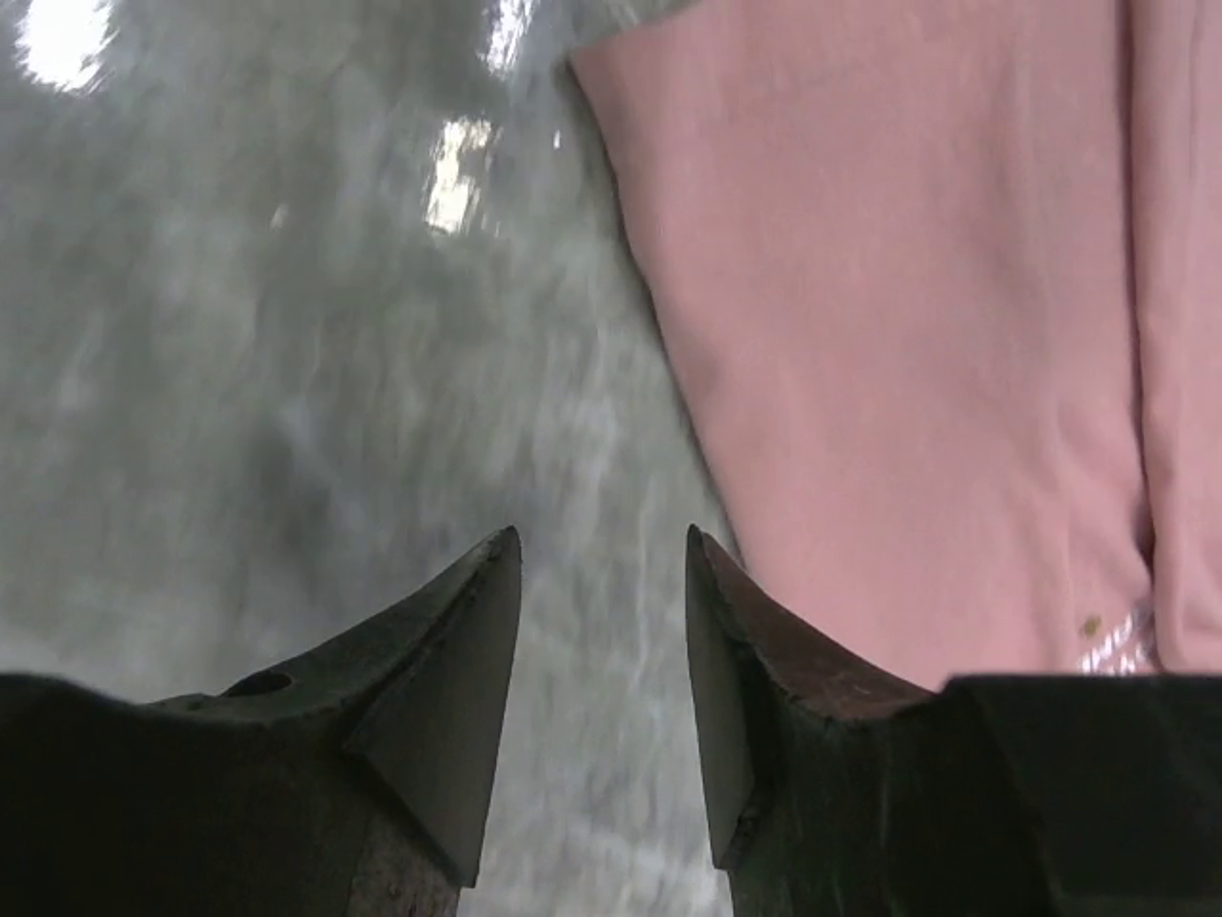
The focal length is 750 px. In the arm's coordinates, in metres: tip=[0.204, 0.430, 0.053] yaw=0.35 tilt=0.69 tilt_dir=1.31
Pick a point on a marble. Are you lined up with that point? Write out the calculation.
Marble: pixel (329, 333)
Where the gripper would land if lowered vertically: (532, 480)
Offset right in the picture ≈ -0.042 m
Offset up in the picture ≈ 0.039 m
Picture right, in the arm's axes = (cos(yaw), sin(yaw)) = (cos(0.35), sin(0.35)) = (0.939, 0.343)
Picture up, in the arm's axes = (-sin(yaw), cos(yaw)) = (-0.343, 0.939)
Move = offset right × picture right + offset up × picture up = -0.042 × (0.939, 0.343) + 0.039 × (-0.343, 0.939) = (-0.053, 0.022) m
Target = tip + move = (0.204, 0.430) + (-0.053, 0.022) = (0.151, 0.452) m
Distance to move = √((-0.053)² + 0.022²) = 0.057 m
Lined up (within 0.02 m)? 0.057 ≥ 0.02, so no
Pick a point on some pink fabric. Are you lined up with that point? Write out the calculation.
Pink fabric: pixel (923, 224)
Where the gripper would land if lowered vertically: (532, 480)
Offset right in the picture ≈ 0.117 m
Offset up in the picture ≈ 0.058 m
Picture right, in the arm's axes = (cos(yaw), sin(yaw)) = (cos(0.35), sin(0.35)) = (0.939, 0.343)
Picture up, in the arm's axes = (-sin(yaw), cos(yaw)) = (-0.343, 0.939)
Move = offset right × picture right + offset up × picture up = 0.117 × (0.939, 0.343) + 0.058 × (-0.343, 0.939) = (0.090, 0.095) m
Target = tip + move = (0.204, 0.430) + (0.090, 0.095) = (0.294, 0.525) m
Distance to move = √(0.090² + 0.095²) = 0.131 m
Lined up (within 0.02 m)? 0.131 ≥ 0.02, so no
